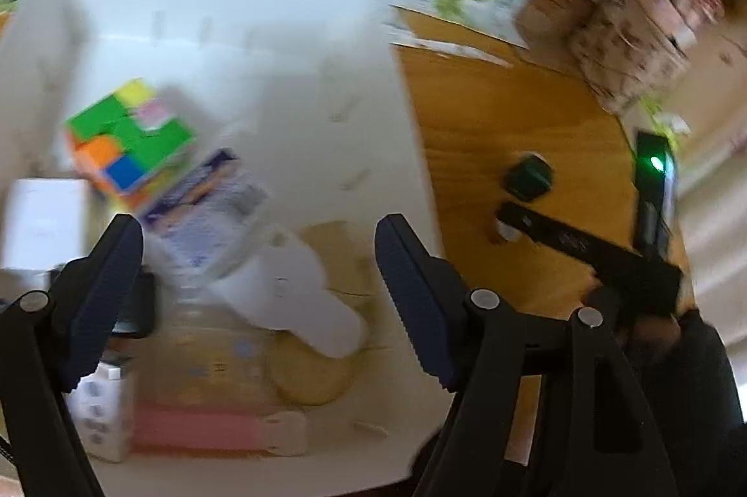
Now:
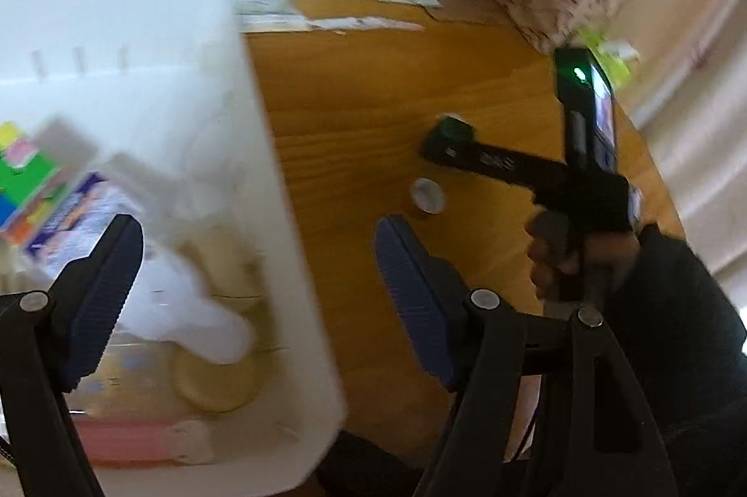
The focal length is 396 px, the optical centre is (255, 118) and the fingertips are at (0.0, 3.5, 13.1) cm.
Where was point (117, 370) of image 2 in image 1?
[225, 355]
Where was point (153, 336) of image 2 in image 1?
[268, 325]
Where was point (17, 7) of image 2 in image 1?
out of view
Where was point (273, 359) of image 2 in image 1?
[369, 357]
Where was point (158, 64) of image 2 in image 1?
[283, 52]
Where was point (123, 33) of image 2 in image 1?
[258, 14]
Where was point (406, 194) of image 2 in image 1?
[490, 221]
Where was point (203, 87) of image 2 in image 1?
[325, 84]
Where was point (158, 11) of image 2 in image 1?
[298, 0]
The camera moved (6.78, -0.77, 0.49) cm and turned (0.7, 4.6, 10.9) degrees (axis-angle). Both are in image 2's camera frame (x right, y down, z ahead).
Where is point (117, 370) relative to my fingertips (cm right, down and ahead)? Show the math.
Same point in image 1: (225, 355)
Lens distortion: too large to triangulate
Depth by eye ≈ 17.3 cm
Right of the camera ≈ -7.5 cm
Down from the camera ≈ 13.7 cm
Offset = (right, down, depth) - fingertips = (-7.5, 13.7, 17.3) - (0.0, 3.5, 13.1) = (-7.5, 10.2, 4.2) cm
Would closing now pinch that exact spot? no
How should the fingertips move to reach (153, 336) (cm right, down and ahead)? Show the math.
Same point in image 1: (268, 325)
Lens distortion: too large to triangulate
Depth by eye ≈ 18.7 cm
Right of the camera ≈ -5.5 cm
Down from the camera ≈ 11.9 cm
Offset = (right, down, depth) - fingertips = (-5.5, 11.9, 18.7) - (0.0, 3.5, 13.1) = (-5.5, 8.4, 5.6) cm
Would closing now pinch that exact spot? no
